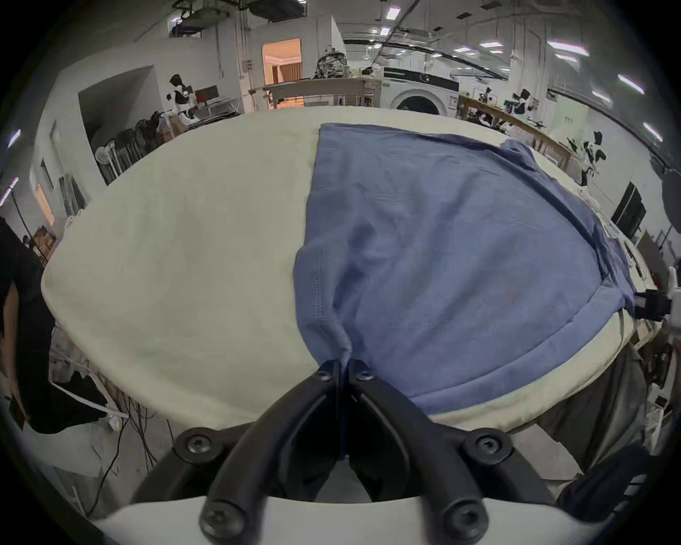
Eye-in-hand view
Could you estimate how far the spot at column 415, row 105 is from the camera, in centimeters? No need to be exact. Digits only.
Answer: 110
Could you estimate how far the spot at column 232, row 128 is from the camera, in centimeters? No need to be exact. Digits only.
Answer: 48
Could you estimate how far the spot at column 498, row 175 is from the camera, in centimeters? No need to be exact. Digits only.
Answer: 28
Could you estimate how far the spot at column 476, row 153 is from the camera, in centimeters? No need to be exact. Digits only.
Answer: 32
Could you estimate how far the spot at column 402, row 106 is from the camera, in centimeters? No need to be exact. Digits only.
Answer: 112
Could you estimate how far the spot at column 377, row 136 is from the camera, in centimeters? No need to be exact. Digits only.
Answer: 32
